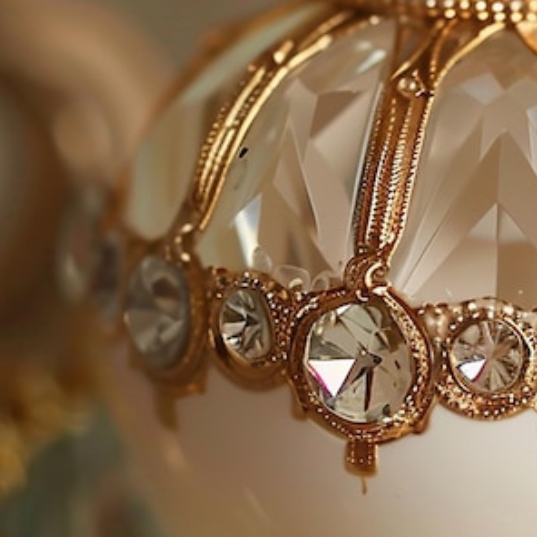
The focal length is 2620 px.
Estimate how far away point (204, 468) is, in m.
0.230
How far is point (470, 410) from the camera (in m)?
0.218
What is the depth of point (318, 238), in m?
0.223
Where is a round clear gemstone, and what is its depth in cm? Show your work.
Location: (360, 361)
Edges: (341, 305), (380, 421)
Size in the image = √((380 − 341)² + (421 − 305)²) = 122 px
Real size ≈ 1.0 cm
Distance from the camera = focal length × real size ÷ size in the image = 2620 × 1.0 ÷ 122 = 21.5 cm
